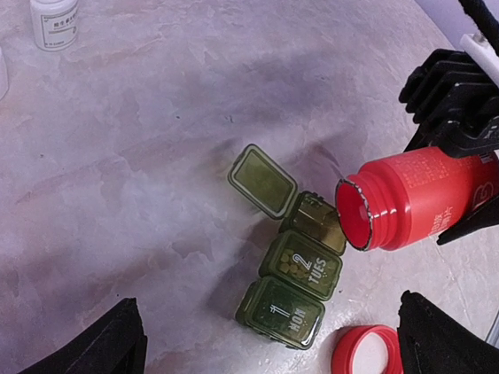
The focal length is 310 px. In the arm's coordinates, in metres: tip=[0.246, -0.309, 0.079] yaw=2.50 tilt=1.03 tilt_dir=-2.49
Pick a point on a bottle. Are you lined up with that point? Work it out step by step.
Bottle: at (404, 197)
Spot straight below the gripper: (213, 318)
Gap right in the picture ≈ 0.072 m
Gap up in the picture ≈ 0.051 m
Picture right, in the arm's axes = (cos(yaw), sin(yaw)) = (cos(2.50), sin(2.50)) = (-0.801, 0.598)
Picture up, in the arm's axes = (-sin(yaw), cos(yaw)) = (-0.598, -0.801)
Move = gap right * picture right + gap up * picture up = 0.072 * (-0.801, 0.598) + 0.051 * (-0.598, -0.801) = (-0.088, 0.002) m
New position = tip + move = (0.246, -0.309) + (-0.088, 0.002) = (0.158, -0.307) m
Length of the move = sqrt((-0.088)^2 + 0.002^2) = 0.088 m
Lined up (within 0.02 m)? 0.088 >= 0.02, so no
